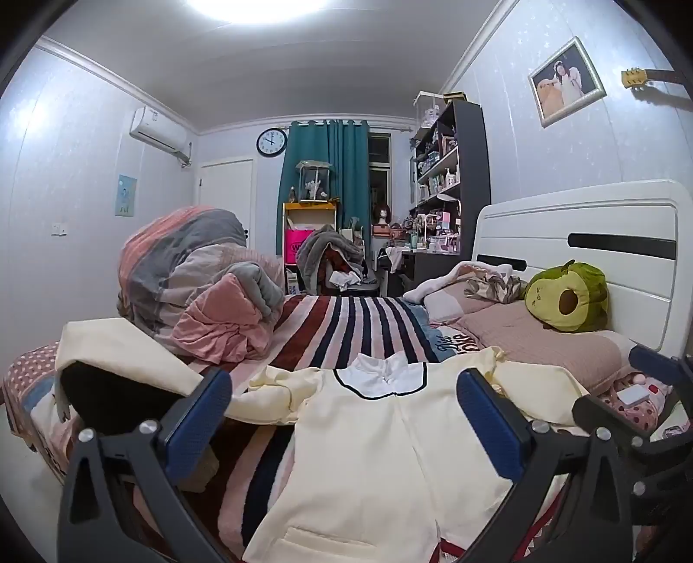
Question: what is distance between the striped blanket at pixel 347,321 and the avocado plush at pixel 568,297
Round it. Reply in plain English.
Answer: Looks like 3 ft.

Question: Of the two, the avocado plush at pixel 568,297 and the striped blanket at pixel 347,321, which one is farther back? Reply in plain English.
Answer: The striped blanket sits farther back.

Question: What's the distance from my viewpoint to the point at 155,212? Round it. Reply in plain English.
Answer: About 8 ft from the camera.

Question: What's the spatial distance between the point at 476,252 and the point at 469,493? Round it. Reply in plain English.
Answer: roughly 5 ft

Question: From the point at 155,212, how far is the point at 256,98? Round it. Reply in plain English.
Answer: Roughly 6 ft.

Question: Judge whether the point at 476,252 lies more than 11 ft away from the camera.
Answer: no

